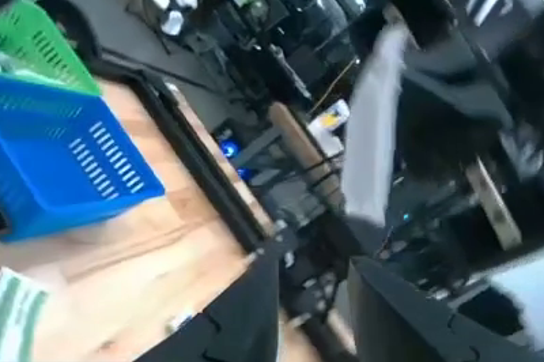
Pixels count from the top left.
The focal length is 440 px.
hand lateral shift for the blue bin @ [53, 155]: Left by 21.0cm
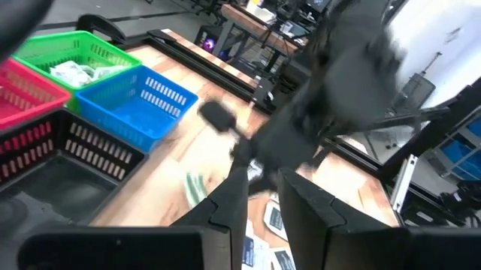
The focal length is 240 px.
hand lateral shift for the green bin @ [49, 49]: Left by 29.3cm
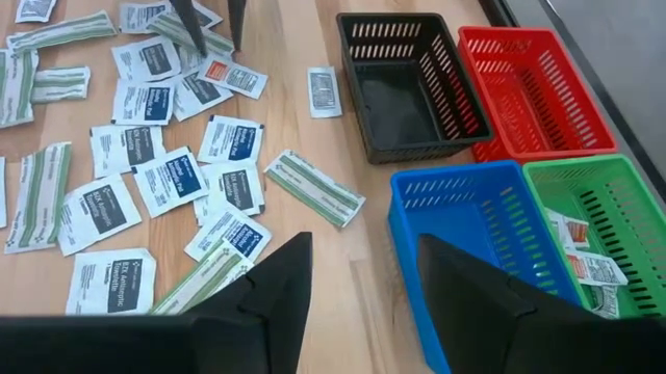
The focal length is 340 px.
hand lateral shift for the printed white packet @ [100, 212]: Left by 19.3cm
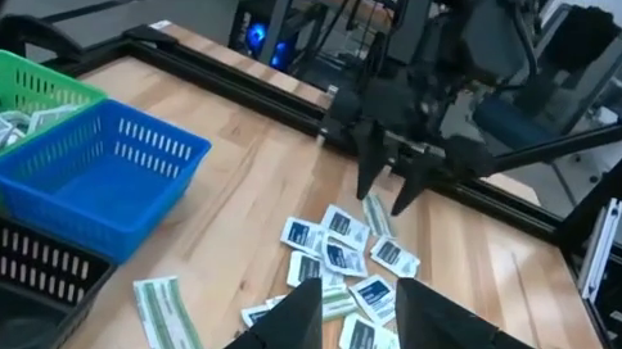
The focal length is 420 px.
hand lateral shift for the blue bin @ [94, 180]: Left by 22.8cm
